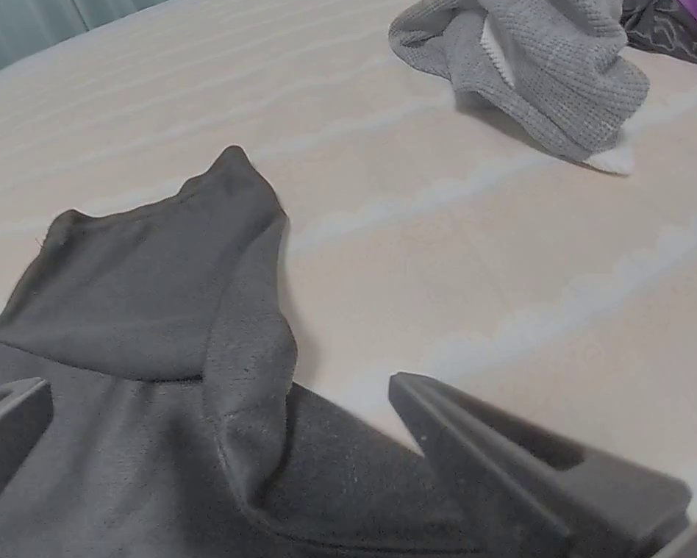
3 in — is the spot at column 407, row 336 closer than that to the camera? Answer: no
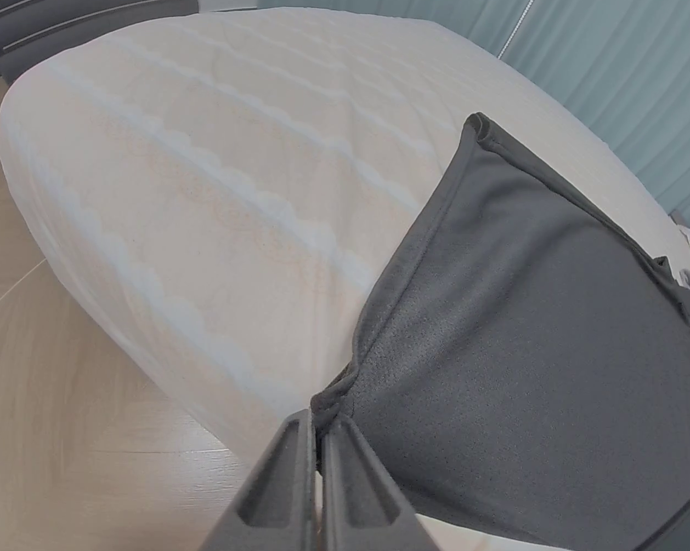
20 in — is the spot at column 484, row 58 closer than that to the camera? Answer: no
